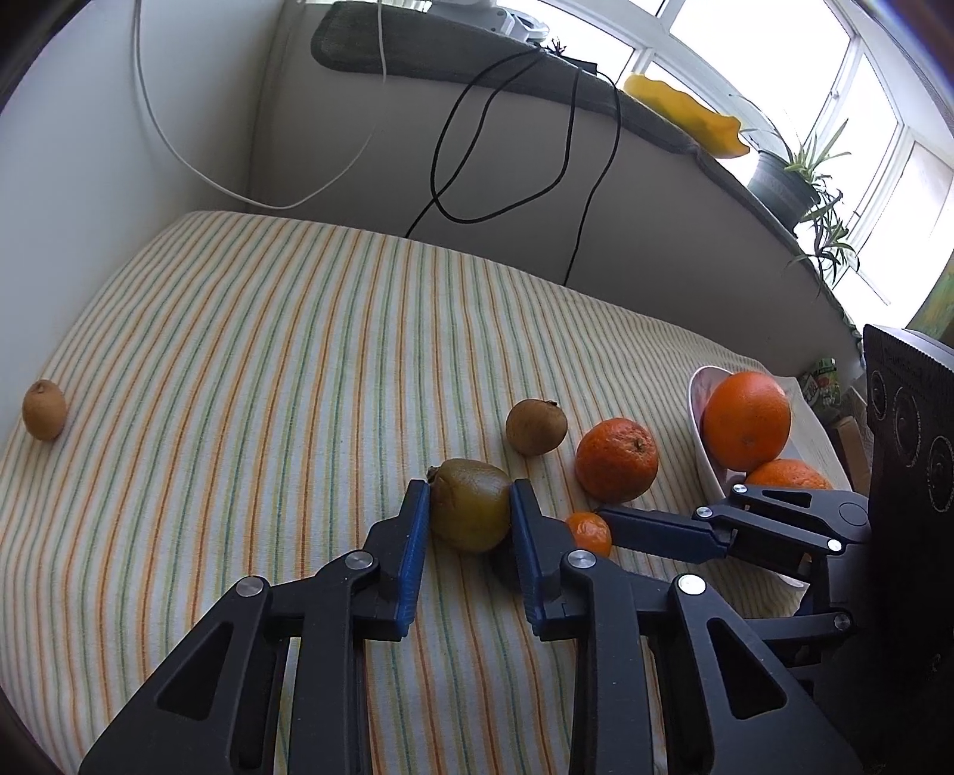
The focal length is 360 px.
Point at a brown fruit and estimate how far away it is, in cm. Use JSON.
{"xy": [535, 423], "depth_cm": 15.3}
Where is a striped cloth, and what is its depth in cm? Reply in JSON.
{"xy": [260, 383], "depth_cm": 13.8}
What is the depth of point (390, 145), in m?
0.299
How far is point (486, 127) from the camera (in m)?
0.291
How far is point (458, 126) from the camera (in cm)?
28.8
